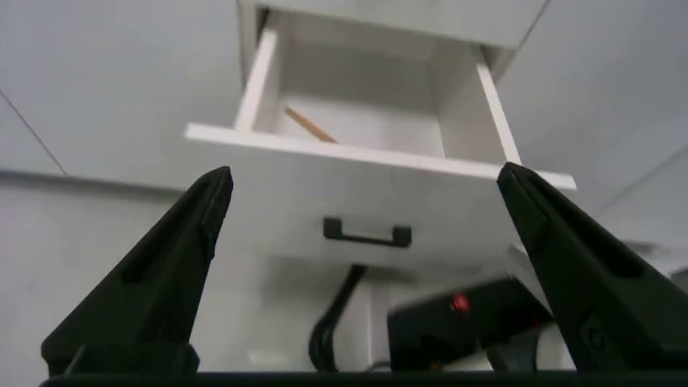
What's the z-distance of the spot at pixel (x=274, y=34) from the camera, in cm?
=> Roughly 47.5cm.
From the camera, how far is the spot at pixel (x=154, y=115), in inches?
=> It's about 22.8in away.
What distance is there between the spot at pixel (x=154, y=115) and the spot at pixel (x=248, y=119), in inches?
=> Roughly 11.2in in a straight line.
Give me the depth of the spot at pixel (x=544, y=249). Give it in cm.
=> About 10.4cm from the camera.
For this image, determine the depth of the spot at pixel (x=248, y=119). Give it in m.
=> Its depth is about 0.389m.
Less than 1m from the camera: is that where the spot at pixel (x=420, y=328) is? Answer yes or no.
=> Yes.
